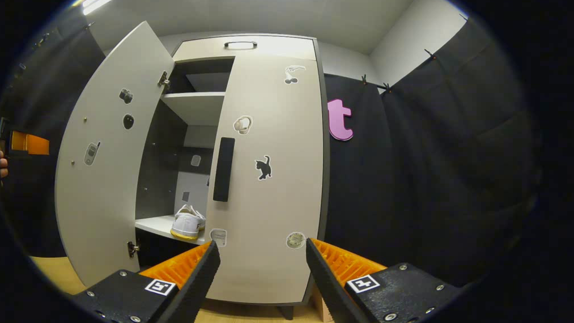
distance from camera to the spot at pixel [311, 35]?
Measured from the camera, the spot at pixel [311, 35] is 62.5 inches away.

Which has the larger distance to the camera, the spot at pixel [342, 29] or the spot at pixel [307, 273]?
Between the spot at pixel [342, 29] and the spot at pixel [307, 273], the greater distance from the camera belongs to the spot at pixel [342, 29].

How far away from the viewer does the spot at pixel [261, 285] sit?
The scene depth at the spot at pixel [261, 285] is 12.8 inches.

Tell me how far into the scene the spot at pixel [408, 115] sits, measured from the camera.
The photo places the spot at pixel [408, 115] at a depth of 33.8 inches.

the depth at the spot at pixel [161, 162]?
From the viewpoint of this photo, the spot at pixel [161, 162] is 20.5 inches away.

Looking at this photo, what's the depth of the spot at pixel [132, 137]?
As far as I can tell, the spot at pixel [132, 137] is 13.2 inches from the camera.

